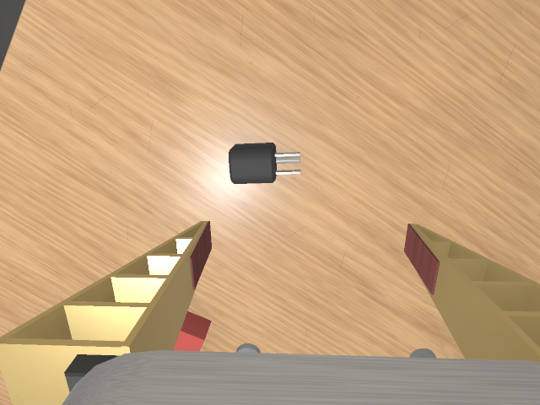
Could you estimate how far the charger @ column 258, row 163 is from the camera? (Unit: mm)
239 millimeters

The point at column 215, row 211 and the point at column 457, row 78: which one is nearer to the camera?
the point at column 457, row 78

camera to the point at column 304, row 230 distance pls
(Unit: mm)
286 millimeters

What distance separates the point at column 407, row 158 from the camera? (Unit: mm)
263 millimeters

What's the camera's distance to the point at column 103, row 199? (Unit: mm)
290 millimeters

What's the depth of the point at column 30, row 127 in this frame? (Unit: mm)
275 millimeters

